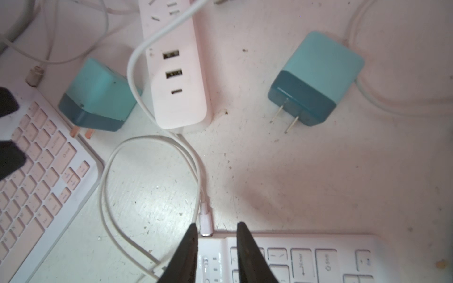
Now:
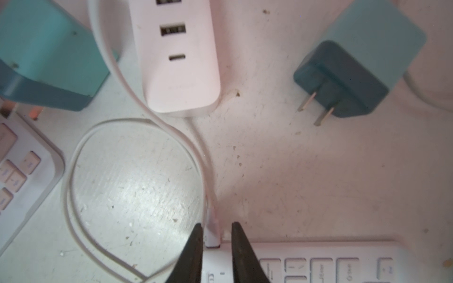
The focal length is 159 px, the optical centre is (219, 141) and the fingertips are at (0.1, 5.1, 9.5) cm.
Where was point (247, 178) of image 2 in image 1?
[236, 179]
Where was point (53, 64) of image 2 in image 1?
[102, 102]
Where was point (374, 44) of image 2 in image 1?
[320, 70]
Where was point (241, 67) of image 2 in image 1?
[228, 92]
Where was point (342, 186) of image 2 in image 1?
[319, 185]
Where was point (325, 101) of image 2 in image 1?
[294, 114]
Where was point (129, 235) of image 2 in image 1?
[147, 225]
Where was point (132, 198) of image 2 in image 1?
[149, 196]
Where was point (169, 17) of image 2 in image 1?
[171, 66]
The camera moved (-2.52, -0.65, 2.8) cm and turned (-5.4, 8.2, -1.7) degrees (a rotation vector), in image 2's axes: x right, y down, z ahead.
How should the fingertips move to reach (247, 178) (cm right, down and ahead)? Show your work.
Match in image 1: (236, 179)
Lens distortion: small
Without the rotation = (236, 179) rotated by (5.4, -8.2, 1.7) degrees = (212, 163)
Disparity in x = 212 - 247 = -35 px
Pixels from centre = 212 - 219 = -7 px
Depth = (focal length * move right - pixels from centre * move ahead) / disparity = (159 * (-2.52) - (-7) * 2.8) / (-35) = (-400.68 - (-19.6)) / (-35) = -381.08 / (-35) = 10.9 cm
Right of the camera ≈ 2.0 cm
Down from the camera ≈ 2.4 cm
From the fingertips = (right, down, depth) - fingertips = (2.0, 2.4, 10.9) - (0.1, 5.1, 9.5) = (1.9, -2.7, 1.4) cm
If I closed now, would that point be between the fingertips? no
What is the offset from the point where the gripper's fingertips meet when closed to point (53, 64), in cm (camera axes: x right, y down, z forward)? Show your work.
Match in image 1: (102, 102)
Lens distortion: small
Without the rotation = (102, 102) rotated by (5.4, -8.2, 1.7) degrees = (59, 75)
Disparity in y = 75 - 64 = 11 px
Pixels from centre = 75 - 141 = -66 px
Depth = (focal length * move down - pixels from centre * move ahead) / disparity = (159 * (-0.65) - (-66) * 2.8) / 11 = (-103.35 - (-184.8)) / 11 = 81.45 / 11 = 7.4 cm
Right of the camera ≈ -7.7 cm
Down from the camera ≈ -3.4 cm
From the fingertips = (right, down, depth) - fingertips = (-7.7, -3.4, 7.4) - (0.1, 5.1, 9.5) = (-7.8, -8.5, -2.1) cm
If I closed now, would that point be between the fingertips? no
